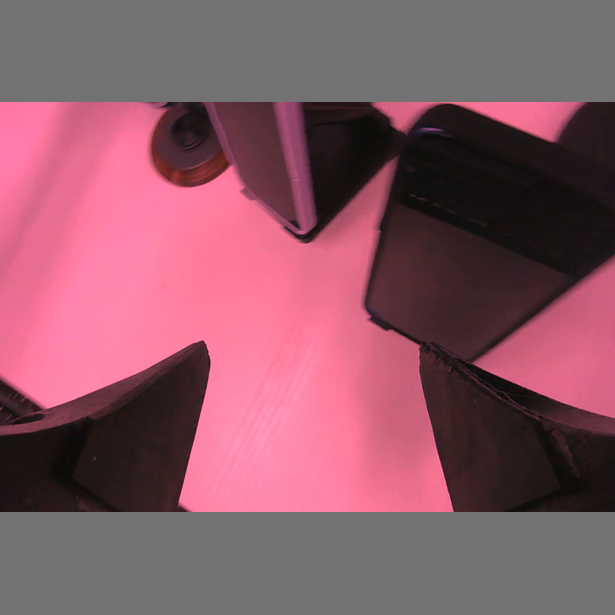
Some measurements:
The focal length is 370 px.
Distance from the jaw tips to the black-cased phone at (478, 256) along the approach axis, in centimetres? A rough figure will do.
2 cm or so.
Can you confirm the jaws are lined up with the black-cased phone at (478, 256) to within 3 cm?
No.
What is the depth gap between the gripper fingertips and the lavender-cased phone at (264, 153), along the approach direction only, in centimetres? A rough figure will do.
Close to 12 cm.
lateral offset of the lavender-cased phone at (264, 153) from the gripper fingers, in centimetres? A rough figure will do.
Roughly 3 cm left.
